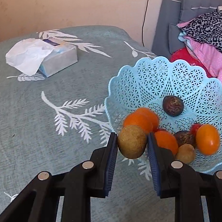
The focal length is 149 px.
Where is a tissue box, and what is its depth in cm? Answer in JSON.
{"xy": [56, 57], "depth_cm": 28.2}
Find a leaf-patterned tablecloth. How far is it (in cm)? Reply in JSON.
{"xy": [12, 120], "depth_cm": 19.6}
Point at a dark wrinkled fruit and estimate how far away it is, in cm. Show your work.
Pixel: (173, 105)
Opposite edges: (173, 95), (173, 116)
Apparent size = 116 − 95 = 21 px
Actual size ≈ 3.7 cm
Depth = focal length × actual size / apparent size = 149 × 3.7 / 21 = 26.3 cm
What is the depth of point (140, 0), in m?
1.224
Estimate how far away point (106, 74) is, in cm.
32.4
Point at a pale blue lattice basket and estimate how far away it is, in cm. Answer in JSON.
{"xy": [133, 84], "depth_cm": 26.8}
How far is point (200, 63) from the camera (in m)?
1.292
